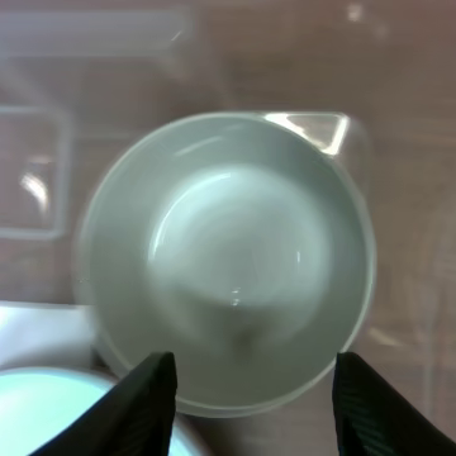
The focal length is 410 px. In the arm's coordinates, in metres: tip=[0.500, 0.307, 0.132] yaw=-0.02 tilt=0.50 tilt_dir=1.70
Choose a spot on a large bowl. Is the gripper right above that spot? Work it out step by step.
Large bowl: at (227, 246)
Spot straight below the gripper: (267, 307)
Gap right in the image: about -0.022 m
Gap up in the image: about 0.033 m
Image right, in the arm's axes = (cos(yaw), sin(yaw)) = (cos(-0.02), sin(-0.02)) = (1.000, -0.020)
Image up, in the arm's axes = (-sin(yaw), cos(yaw)) = (0.020, 1.000)
Move = gap right * image right + gap up * image up = -0.022 * (1.000, -0.020) + 0.033 * (0.020, 1.000) = (-0.021, 0.033) m
New position = tip + move = (0.500, 0.307) + (-0.021, 0.033) = (0.479, 0.340) m
Length of the move = sqrt((-0.021)^2 + 0.033^2) = 0.039 m
Lined up (within 0.02 m)? 0.039 >= 0.02, so no
